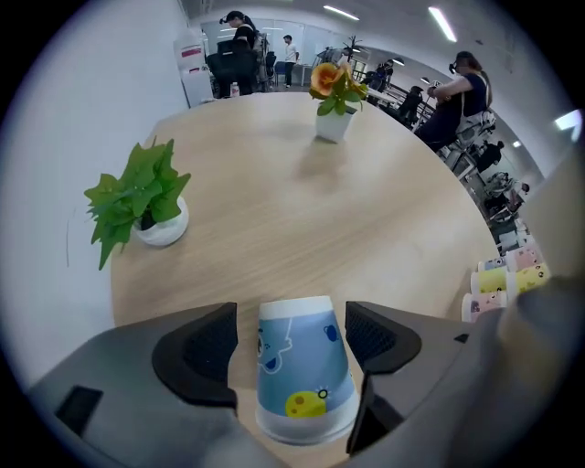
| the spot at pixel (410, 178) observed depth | 0.238m. |
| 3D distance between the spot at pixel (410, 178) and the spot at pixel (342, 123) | 0.192m. |
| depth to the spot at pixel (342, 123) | 0.204m. |
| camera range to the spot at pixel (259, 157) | 0.207m. |
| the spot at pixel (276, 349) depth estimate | 0.065m. |
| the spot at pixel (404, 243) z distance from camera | 0.165m. |
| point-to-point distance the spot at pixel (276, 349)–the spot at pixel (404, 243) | 0.203m. |
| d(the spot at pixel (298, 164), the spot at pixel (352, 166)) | 0.099m. |
